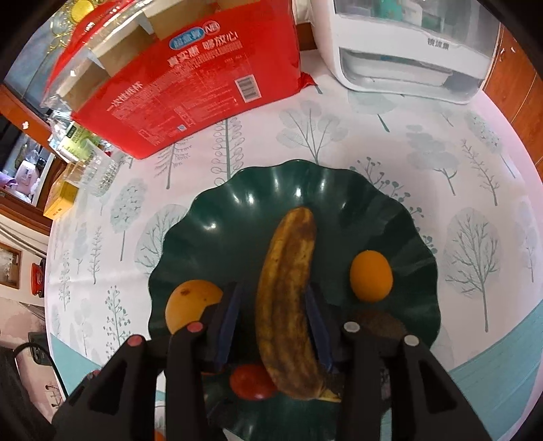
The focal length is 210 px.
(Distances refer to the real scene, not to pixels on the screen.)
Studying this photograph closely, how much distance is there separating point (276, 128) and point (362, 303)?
0.200 metres

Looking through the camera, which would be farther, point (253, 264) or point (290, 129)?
point (290, 129)

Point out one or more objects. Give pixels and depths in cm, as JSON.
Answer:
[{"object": "dark green scalloped plate", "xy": [339, 189], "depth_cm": 15.4}]

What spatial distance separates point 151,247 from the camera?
210 millimetres

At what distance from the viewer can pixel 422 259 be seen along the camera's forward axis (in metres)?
0.122

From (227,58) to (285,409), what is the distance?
1.074 feet

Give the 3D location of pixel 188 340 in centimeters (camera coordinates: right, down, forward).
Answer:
(-3.2, 4.1, 6.7)

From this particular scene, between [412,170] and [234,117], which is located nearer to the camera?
[412,170]

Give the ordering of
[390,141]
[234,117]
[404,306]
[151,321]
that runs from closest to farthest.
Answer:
[404,306] → [151,321] → [390,141] → [234,117]

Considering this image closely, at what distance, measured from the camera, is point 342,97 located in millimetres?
212

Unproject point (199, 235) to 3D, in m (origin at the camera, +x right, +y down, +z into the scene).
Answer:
(-0.066, 0.002, 0.178)

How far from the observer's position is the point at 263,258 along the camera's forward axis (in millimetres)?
167

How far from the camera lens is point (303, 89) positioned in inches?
9.07

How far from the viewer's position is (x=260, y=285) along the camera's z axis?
0.131m

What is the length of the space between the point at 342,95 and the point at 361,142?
87 mm

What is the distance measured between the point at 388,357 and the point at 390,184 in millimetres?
156

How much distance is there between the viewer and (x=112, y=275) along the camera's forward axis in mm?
216

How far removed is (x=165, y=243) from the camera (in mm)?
174
